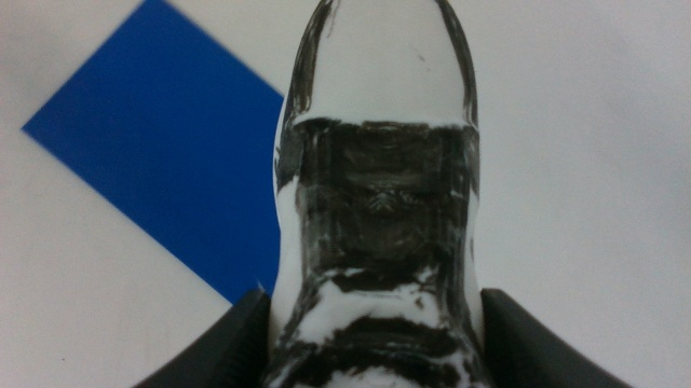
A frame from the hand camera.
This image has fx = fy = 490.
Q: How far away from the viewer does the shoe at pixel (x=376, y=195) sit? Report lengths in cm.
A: 8.7 cm
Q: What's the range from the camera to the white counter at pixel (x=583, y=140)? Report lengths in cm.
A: 26.9 cm
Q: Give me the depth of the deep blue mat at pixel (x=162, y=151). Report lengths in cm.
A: 24.0 cm
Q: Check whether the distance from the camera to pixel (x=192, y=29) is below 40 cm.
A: yes
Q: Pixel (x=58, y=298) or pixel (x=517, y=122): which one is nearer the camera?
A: pixel (x=58, y=298)
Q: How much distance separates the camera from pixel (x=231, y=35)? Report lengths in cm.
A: 24.8 cm
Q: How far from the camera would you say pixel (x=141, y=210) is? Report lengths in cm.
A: 23.7 cm
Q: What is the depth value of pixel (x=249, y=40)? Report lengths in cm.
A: 24.9 cm
